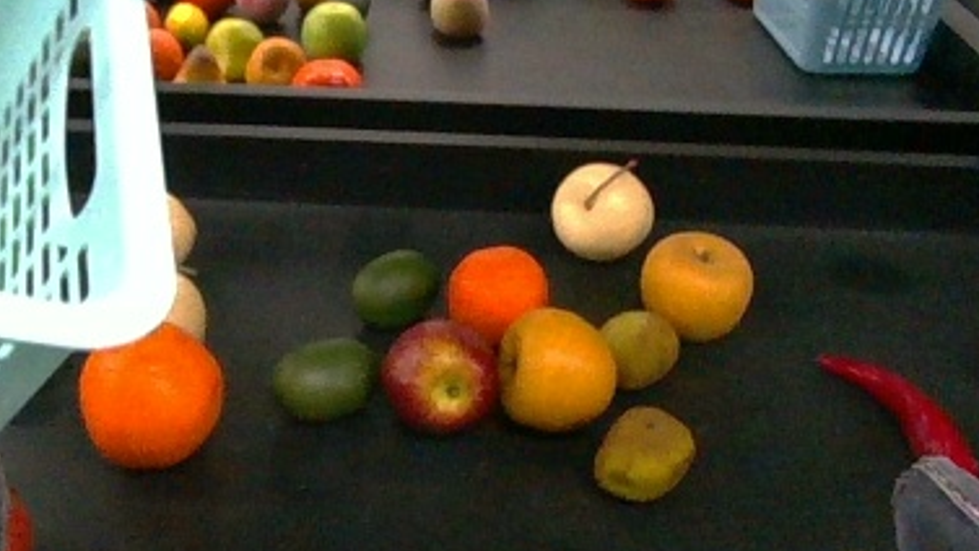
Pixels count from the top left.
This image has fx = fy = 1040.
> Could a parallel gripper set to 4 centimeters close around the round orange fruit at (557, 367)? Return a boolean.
false
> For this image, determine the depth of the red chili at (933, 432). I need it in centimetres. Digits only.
69.5
